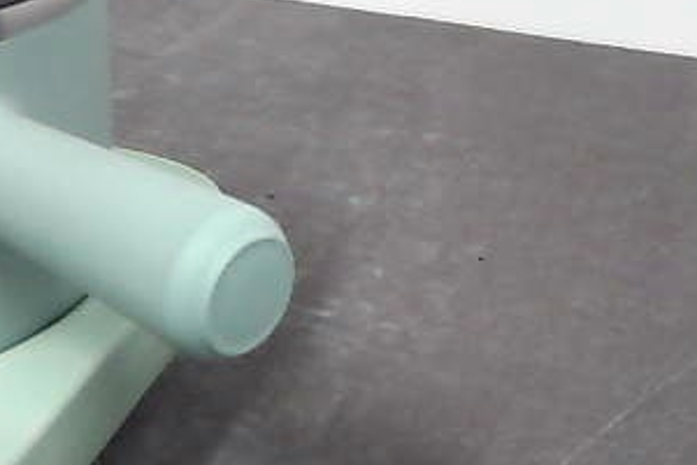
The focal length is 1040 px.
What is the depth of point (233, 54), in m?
0.63
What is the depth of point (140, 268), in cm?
19.8
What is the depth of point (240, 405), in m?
0.35
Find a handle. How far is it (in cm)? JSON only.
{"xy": [182, 256], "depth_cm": 19.4}
